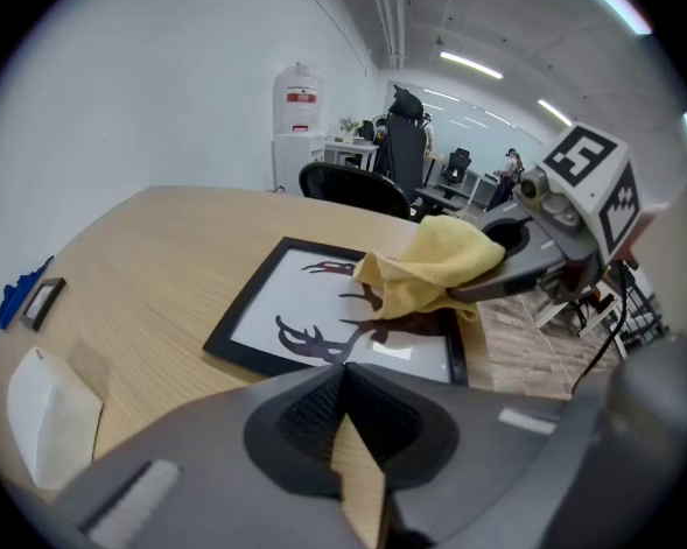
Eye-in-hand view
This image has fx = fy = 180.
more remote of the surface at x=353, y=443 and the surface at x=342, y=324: The surface at x=342, y=324
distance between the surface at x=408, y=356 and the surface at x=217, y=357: 14.4cm
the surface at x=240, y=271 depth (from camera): 17.9cm
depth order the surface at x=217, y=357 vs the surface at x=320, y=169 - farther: The surface at x=320, y=169
